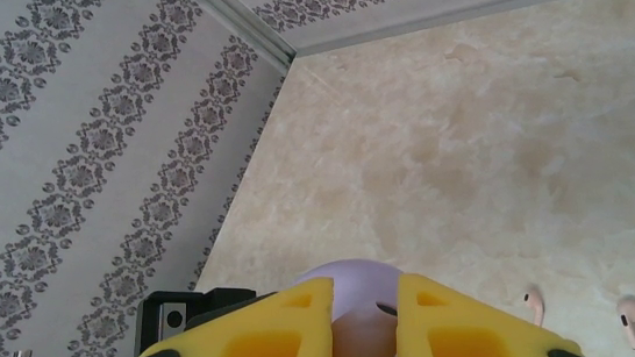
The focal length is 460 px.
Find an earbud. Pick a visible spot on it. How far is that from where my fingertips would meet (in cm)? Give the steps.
Where the fingertips would meet: pixel (366, 300), depth ≈ 9.3 cm
Earbud: pixel (630, 308), depth ≈ 33.9 cm
Forward = object depth − fingertip depth = 33.9 − 9.3 = 24.6 cm
Right of the fingertips ≈ 20.0 cm
Down from the fingertips ≈ 10.0 cm
Distance = √(forward² + right² + down²) = √(24.6² + 20.0² + 10.0²) = 33.2 cm
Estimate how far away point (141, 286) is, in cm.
70.1
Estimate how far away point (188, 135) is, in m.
0.77
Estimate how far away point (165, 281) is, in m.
0.73
